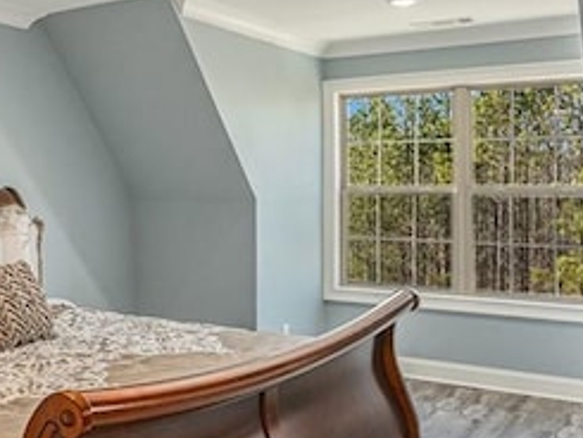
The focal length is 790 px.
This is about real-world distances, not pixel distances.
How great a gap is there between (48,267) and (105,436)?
3.19m

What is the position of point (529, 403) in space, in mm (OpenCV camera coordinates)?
(1372, 1098, 5227)

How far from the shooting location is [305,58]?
19.3 ft

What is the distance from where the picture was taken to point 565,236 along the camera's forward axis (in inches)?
221

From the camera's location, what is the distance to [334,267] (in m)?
6.24

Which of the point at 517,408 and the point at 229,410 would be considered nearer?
the point at 229,410

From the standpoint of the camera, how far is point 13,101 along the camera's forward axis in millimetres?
4492

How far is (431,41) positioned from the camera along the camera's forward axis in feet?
18.9

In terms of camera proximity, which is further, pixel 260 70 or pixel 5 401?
pixel 260 70

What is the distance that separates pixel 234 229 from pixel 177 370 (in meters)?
2.64

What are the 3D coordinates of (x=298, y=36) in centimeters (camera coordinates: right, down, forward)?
(3, -128, 562)

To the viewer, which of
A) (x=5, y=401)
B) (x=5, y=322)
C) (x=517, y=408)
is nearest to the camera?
(x=5, y=401)

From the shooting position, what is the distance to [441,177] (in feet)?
19.5

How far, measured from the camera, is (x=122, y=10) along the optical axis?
4.40m

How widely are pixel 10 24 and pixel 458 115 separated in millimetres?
3139

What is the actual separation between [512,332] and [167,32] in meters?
3.00

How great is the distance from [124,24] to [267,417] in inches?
110

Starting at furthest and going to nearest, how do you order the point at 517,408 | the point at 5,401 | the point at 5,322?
1. the point at 517,408
2. the point at 5,322
3. the point at 5,401

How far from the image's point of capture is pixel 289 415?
2583 mm

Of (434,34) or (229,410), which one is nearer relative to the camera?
(229,410)

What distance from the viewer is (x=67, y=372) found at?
101 inches

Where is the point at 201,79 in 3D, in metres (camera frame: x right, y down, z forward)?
(-0.54, -0.82, 4.63)

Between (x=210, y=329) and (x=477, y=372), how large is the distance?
280cm
